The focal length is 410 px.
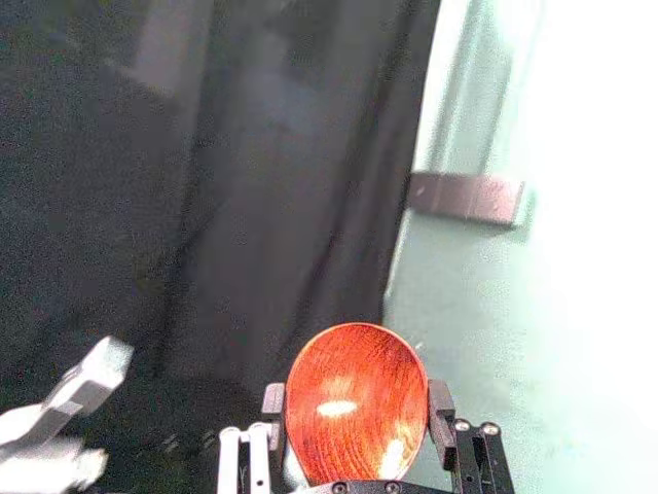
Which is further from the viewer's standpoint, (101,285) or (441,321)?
(441,321)

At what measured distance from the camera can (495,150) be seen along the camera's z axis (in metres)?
0.81

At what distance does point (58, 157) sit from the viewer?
65.6cm

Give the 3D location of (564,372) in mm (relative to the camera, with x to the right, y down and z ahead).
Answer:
(397, 208, 674)

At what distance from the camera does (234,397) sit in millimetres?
798

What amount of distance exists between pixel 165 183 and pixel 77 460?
1.643 ft

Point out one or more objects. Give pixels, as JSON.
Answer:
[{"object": "bowl", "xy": [357, 402]}]

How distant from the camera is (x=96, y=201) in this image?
0.69 meters

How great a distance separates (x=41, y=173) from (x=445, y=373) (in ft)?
2.72

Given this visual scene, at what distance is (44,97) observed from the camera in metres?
0.63

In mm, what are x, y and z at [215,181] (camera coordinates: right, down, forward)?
(-220, -129, 788)

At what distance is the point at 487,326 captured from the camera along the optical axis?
2.571 ft

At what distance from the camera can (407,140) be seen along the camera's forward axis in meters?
0.93

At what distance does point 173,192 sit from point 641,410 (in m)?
0.84

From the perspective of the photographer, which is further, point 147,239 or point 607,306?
point 147,239

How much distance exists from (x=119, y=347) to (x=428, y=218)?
28.61 inches

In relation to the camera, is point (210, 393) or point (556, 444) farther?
point (210, 393)

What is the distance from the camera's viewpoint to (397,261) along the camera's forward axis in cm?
96.9
